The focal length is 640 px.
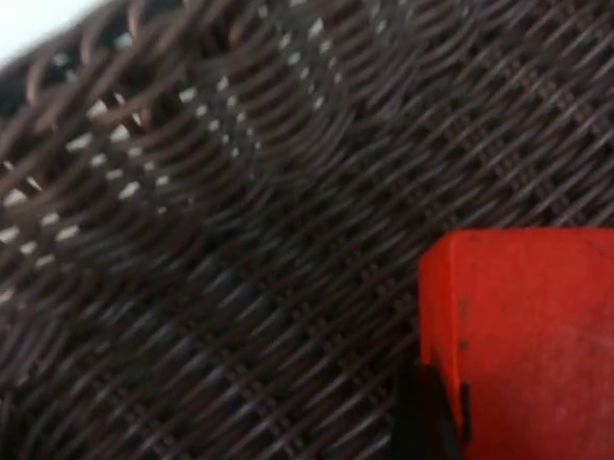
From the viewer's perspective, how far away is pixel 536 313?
9.3 centimetres

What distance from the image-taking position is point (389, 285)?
16.0 centimetres

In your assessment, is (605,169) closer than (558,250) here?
No

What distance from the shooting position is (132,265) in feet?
0.515

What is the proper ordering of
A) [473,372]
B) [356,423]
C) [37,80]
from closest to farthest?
[473,372] → [37,80] → [356,423]

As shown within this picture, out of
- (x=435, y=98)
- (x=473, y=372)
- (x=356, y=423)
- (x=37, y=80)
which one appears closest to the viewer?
(x=473, y=372)

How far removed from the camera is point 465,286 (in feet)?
0.312

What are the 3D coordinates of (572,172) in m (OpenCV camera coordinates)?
(0.069, -0.015, 0.166)

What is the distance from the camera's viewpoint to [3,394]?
15.2cm

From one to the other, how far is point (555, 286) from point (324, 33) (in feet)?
0.257

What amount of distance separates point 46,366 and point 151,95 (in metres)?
0.074

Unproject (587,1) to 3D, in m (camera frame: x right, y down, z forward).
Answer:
(0.078, -0.064, 0.178)

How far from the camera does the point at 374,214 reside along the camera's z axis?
16.5 cm

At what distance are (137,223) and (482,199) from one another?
8.7cm

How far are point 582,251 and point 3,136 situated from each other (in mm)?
99

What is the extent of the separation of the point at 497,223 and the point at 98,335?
0.341ft

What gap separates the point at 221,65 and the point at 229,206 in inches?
1.64

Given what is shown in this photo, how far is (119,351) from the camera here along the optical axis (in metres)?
0.158

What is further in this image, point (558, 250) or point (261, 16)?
point (261, 16)

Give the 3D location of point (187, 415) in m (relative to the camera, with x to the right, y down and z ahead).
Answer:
(-0.029, 0.045, 0.154)

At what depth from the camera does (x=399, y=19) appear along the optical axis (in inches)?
6.09

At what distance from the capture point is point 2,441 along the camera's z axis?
150 millimetres

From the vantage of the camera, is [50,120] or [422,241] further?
[422,241]
